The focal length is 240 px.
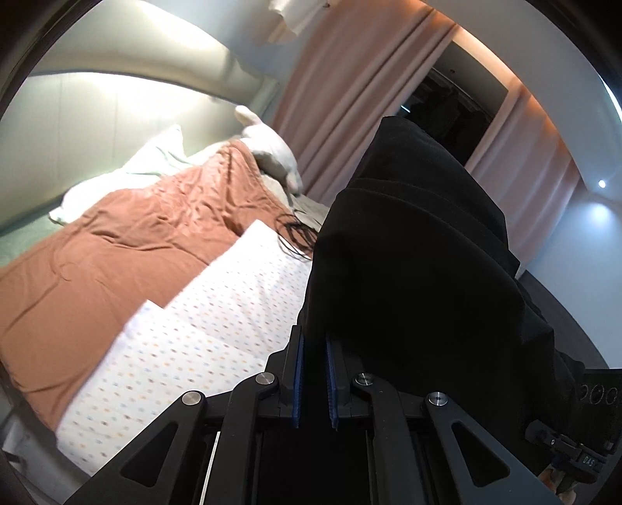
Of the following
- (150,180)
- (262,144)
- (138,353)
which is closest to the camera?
(138,353)

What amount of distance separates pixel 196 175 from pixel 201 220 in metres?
0.215

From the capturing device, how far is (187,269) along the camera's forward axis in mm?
575

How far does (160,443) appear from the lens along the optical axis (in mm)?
44

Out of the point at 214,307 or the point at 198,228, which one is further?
the point at 198,228

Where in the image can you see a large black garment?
[420, 280]

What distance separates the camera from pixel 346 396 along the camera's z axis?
0.230ft

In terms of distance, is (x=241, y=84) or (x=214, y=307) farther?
(x=241, y=84)

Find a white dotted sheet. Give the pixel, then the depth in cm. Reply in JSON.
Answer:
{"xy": [194, 334], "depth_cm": 44.5}

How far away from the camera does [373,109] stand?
1.277m

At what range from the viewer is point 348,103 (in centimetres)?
128.8

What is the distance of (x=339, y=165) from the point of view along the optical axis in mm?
1508

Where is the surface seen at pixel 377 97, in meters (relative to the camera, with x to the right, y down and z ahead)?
(0.433, -1.139, 1.230)

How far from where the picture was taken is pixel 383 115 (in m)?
1.286

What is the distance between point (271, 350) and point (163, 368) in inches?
10.02

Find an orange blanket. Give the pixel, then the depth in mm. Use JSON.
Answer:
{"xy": [117, 249], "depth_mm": 458}

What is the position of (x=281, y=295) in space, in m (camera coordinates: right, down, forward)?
(-0.091, 0.077, 0.713)

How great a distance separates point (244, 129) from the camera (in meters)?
0.926

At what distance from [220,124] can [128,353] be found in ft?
3.933

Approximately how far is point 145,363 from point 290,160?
3.481ft
